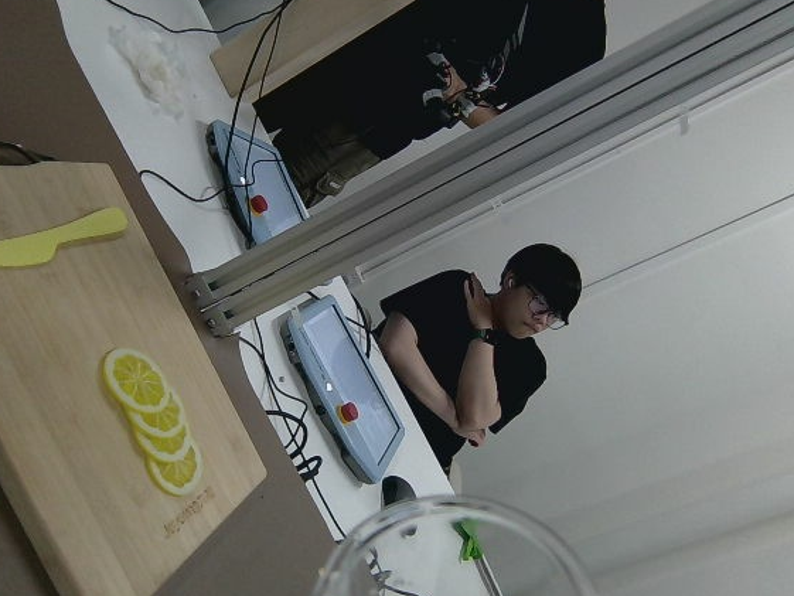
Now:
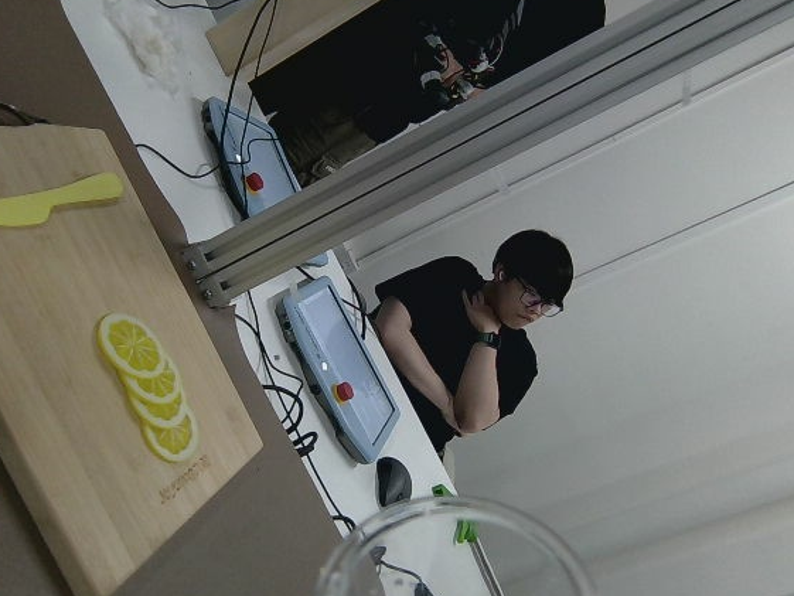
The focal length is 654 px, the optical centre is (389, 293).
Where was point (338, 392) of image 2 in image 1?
[343, 413]
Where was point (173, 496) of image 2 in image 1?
[177, 529]
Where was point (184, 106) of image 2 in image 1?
[189, 130]
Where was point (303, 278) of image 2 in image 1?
[308, 298]
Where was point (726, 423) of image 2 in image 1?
[734, 435]
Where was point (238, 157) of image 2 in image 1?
[242, 180]
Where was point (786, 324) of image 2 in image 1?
[792, 335]
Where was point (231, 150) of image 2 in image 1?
[235, 173]
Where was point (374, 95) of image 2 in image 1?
[377, 113]
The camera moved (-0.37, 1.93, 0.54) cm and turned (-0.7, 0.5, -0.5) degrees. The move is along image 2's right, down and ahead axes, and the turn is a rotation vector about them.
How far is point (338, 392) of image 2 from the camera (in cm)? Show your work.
In image 1: (343, 413)
Lens distortion: small
Without the rotation = (343, 413) rotated by (0.7, -0.5, 0.5) degrees = (336, 404)
Shift in y = 404 - 392 = 12 px
Pixels from centre = 404 - 293 = 111 px
Depth = (focal length · move down - pixels from centre · move ahead) / shift = (654 · 1.93 - 111 · 0.54) / 12 = (1262.22 - 59.94) / 12 = 1202.28 / 12 = 100.2 cm
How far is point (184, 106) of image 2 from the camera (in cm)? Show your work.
In image 1: (189, 130)
Lens distortion: small
Without the rotation = (189, 130) rotated by (0.7, -0.5, 0.5) degrees = (184, 119)
Shift in y = 119 - 106 = 13 px
Pixels from centre = 119 - 293 = -174 px
Depth = (focal length · move down - pixels from centre · move ahead) / shift = (654 · 1.93 - (-174) · 0.54) / 13 = (1262.22 - (-93.96)) / 13 = 1356.18 / 13 = 104.3 cm
